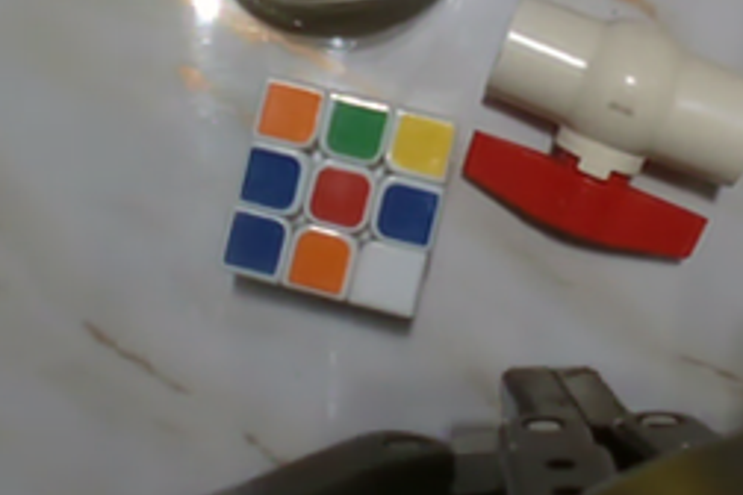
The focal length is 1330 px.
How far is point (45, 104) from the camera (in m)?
0.416
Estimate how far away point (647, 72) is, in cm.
37.8
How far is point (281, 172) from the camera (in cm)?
35.9
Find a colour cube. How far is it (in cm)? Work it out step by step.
Position in the image: (349, 157)
Endpoints: (316, 293), (365, 98)
Size in pixels = √((365 - 316)² + (293 - 98)²) = 201 px
Actual size ≈ 5.4 cm
Depth = focal length × actual size / size in pixels = 1330 × 5.4 / 201 = 35.7 cm
